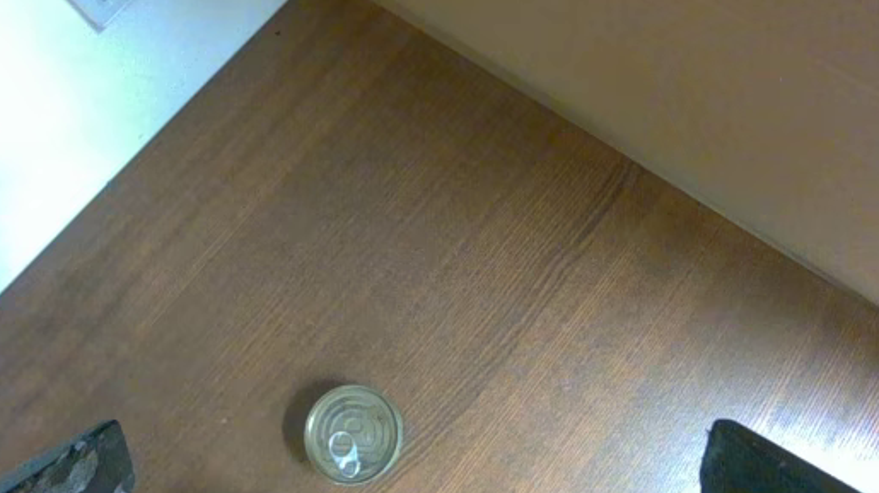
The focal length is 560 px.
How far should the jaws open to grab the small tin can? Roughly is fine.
About 77 mm.

